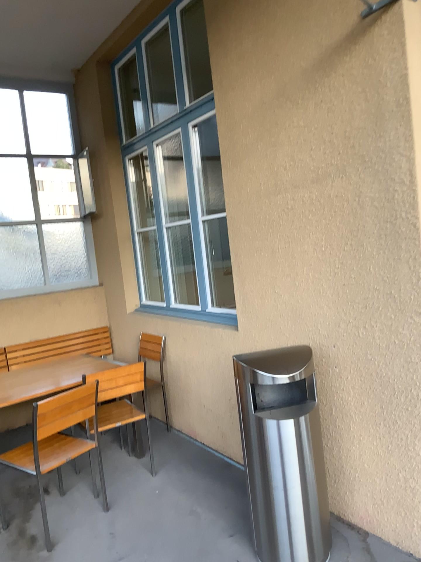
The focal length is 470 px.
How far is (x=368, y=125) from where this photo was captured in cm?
215

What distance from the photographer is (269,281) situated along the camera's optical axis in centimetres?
288

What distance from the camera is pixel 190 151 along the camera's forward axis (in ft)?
12.1

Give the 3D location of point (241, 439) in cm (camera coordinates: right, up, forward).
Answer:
(16, -81, 229)

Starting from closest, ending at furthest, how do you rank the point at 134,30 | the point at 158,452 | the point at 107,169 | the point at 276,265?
the point at 276,265 < the point at 158,452 < the point at 134,30 < the point at 107,169

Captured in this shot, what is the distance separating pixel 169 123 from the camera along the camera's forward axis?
157 inches

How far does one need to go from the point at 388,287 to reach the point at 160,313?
7.93ft

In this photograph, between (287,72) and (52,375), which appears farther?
(52,375)

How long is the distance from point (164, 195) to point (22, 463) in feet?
8.00

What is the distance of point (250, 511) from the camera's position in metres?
2.36

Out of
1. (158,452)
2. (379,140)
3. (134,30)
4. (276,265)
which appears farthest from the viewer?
(134,30)

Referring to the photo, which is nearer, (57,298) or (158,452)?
(158,452)

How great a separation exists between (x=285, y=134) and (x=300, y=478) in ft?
5.88

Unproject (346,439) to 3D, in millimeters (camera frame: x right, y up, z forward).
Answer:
(737, -883, 2510)

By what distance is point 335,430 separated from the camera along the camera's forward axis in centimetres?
257

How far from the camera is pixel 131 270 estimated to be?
4707 mm

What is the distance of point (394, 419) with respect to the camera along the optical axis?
7.36 ft

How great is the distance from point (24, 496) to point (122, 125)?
340cm

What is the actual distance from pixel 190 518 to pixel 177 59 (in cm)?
329

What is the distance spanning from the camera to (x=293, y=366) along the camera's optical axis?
7.18ft

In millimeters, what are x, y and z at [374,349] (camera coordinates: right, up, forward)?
(812, -364, 2289)

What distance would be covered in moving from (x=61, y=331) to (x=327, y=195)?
138 inches

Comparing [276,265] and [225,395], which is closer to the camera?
[276,265]
